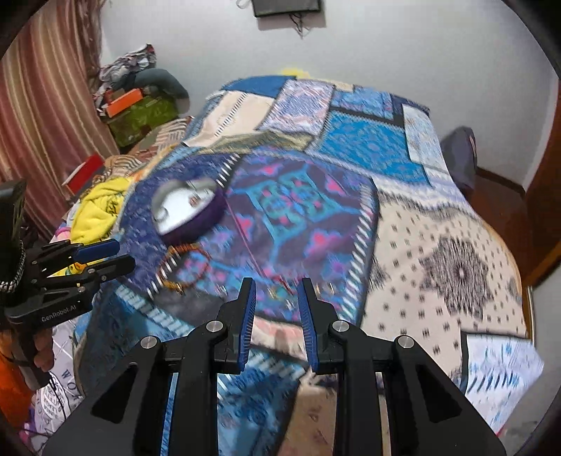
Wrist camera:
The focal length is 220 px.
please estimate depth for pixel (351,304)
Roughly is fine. Maybe 20 centimetres.
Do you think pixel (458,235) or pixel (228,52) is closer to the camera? Pixel (458,235) is closer to the camera.
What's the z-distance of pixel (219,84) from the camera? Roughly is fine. Roughly 130 centimetres.
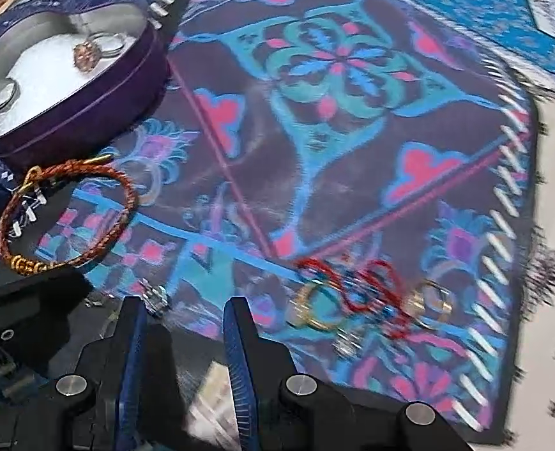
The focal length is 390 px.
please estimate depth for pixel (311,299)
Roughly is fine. Maybe 14 centimetres.
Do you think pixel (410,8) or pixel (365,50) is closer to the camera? Pixel (365,50) is closer to the camera.
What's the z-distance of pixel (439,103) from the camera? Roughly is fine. Roughly 16 centimetres.
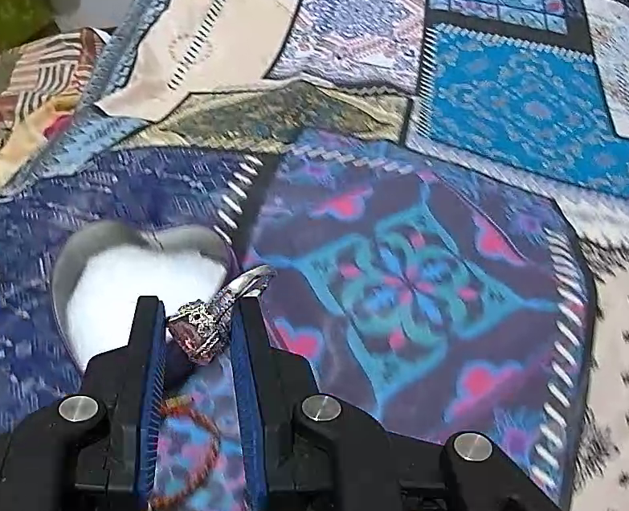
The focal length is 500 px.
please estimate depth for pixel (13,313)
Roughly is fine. Maybe 26 centimetres.
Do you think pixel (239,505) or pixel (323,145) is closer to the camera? Pixel (239,505) is closer to the camera.
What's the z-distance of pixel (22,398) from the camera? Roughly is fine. Roughly 22 centimetres.
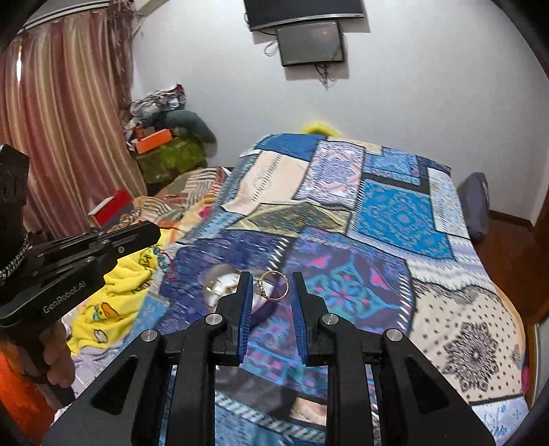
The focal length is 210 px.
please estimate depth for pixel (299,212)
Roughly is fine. Maybe 45 centimetres.
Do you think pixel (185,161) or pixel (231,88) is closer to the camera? Pixel (231,88) is closer to the camera.
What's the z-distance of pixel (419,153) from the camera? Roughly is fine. Roughly 107 centimetres.
